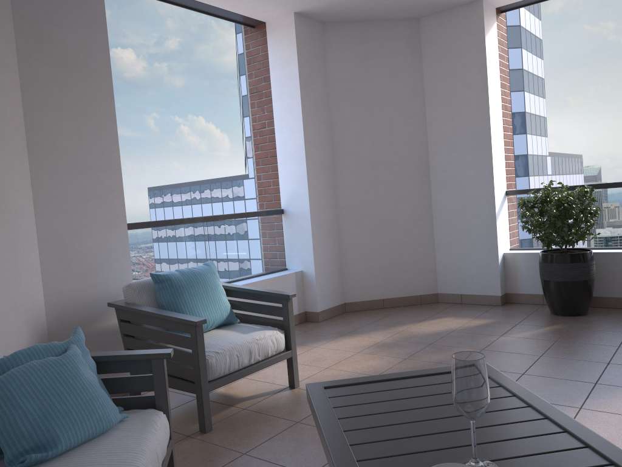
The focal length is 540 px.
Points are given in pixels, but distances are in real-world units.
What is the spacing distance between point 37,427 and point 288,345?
1.82m

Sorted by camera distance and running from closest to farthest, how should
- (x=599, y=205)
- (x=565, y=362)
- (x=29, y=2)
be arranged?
(x=29, y=2), (x=565, y=362), (x=599, y=205)

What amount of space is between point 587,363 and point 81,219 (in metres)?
3.26

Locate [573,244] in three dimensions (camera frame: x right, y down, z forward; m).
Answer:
(2.22, 0.09, 4.57)

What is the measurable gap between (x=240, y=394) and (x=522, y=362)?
72.0 inches

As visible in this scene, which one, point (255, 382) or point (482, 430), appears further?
point (255, 382)

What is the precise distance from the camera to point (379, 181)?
17.9 feet

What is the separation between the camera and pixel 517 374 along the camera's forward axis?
3.28m

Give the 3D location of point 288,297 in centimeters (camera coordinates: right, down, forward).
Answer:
(-14, 39, 330)

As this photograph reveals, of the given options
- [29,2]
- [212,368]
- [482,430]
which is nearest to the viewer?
[482,430]

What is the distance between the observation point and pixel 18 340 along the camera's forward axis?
2.72m

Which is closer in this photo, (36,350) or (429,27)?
(36,350)

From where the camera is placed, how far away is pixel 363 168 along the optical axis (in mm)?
5439

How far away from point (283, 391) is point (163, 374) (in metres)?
1.31

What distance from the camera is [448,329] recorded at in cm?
448

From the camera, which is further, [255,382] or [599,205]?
[599,205]

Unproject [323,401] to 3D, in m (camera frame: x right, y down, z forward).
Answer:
(0.04, 0.57, 1.82)

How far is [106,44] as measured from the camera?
136 inches

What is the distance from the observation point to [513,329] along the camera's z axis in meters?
4.31

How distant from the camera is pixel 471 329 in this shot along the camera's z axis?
4417 millimetres

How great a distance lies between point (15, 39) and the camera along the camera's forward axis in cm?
301

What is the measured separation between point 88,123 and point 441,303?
3793 millimetres

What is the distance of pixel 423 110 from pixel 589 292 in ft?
7.62
